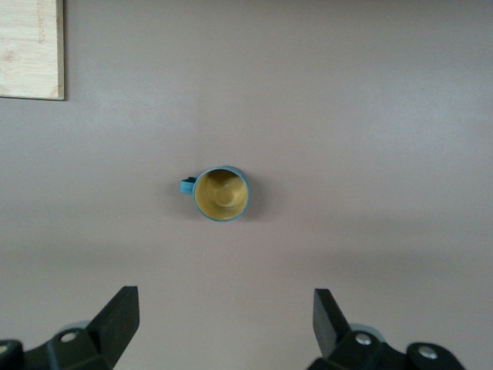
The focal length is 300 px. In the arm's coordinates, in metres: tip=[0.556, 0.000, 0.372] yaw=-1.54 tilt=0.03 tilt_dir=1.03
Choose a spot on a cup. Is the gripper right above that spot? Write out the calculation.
Cup: at (219, 192)
Where the gripper would land: (245, 202)
Offset right in the picture ≈ -0.047 m
Offset up in the picture ≈ 0.011 m
Picture right, in the arm's axes = (cos(yaw), sin(yaw)) = (cos(-1.54), sin(-1.54)) = (0.031, -1.000)
Picture up, in the arm's axes = (-sin(yaw), cos(yaw)) = (1.000, 0.031)
Move = offset right * picture right + offset up * picture up = -0.047 * (0.031, -1.000) + 0.011 * (1.000, 0.031) = (0.010, 0.047) m
Goal = tip + move = (0.556, 0.000) + (0.010, 0.047) = (0.566, 0.047) m
Length of the move = sqrt(0.010^2 + 0.047^2) = 0.048 m
Lined up (within 0.02 m)? 0.048 >= 0.02, so no
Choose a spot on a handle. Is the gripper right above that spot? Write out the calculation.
Handle: at (187, 184)
Where the gripper would land: (245, 202)
Offset right in the picture ≈ -0.088 m
Offset up in the picture ≈ 0.034 m
Picture right, in the arm's axes = (cos(yaw), sin(yaw)) = (cos(-1.54), sin(-1.54)) = (0.031, -1.000)
Picture up, in the arm's axes = (-sin(yaw), cos(yaw)) = (1.000, 0.031)
Move = offset right * picture right + offset up * picture up = -0.088 * (0.031, -1.000) + 0.034 * (1.000, 0.031) = (0.031, 0.089) m
Goal = tip + move = (0.556, 0.000) + (0.031, 0.089) = (0.587, 0.089) m
Length of the move = sqrt(0.031^2 + 0.089^2) = 0.094 m
Lined up (within 0.02 m)? 0.094 >= 0.02, so no
